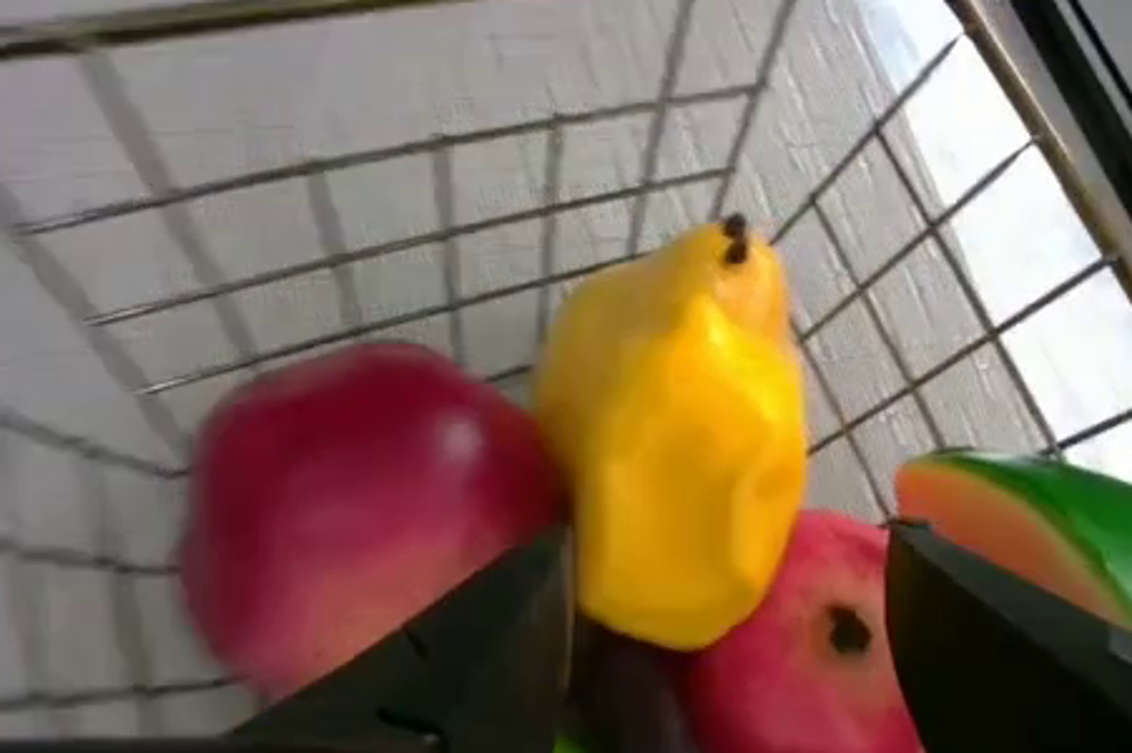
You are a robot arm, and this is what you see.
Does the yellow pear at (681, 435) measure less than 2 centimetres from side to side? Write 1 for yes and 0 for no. 0
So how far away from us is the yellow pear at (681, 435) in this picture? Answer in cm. Around 14.1 centimetres.
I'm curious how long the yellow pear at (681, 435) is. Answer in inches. Around 3.1 inches.
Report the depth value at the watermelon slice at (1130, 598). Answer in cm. Around 12.6 centimetres.
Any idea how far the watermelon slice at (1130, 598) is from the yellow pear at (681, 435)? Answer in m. Around 0.075 metres.
